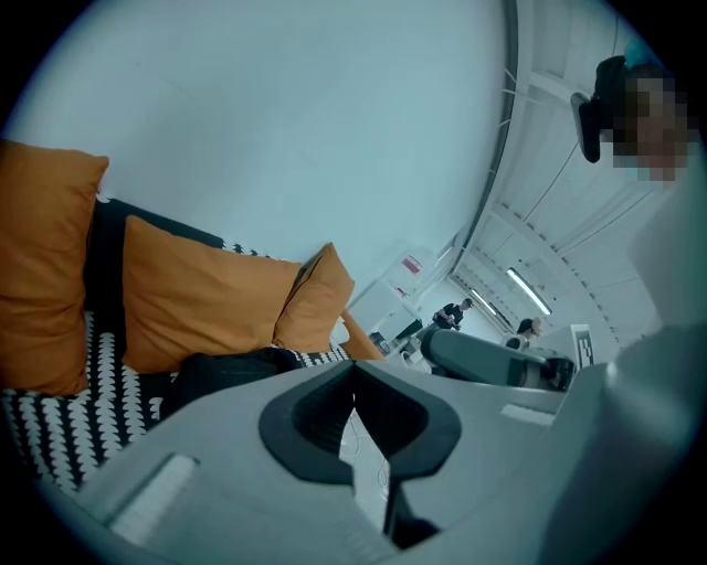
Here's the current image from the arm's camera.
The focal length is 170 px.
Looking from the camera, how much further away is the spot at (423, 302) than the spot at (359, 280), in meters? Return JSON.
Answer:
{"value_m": 4.06}
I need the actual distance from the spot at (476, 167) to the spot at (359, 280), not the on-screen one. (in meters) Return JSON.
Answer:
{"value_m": 1.62}
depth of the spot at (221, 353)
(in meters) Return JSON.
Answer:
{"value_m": 0.39}
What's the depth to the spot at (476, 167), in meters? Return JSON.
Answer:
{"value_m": 1.23}
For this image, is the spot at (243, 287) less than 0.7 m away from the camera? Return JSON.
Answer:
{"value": true}
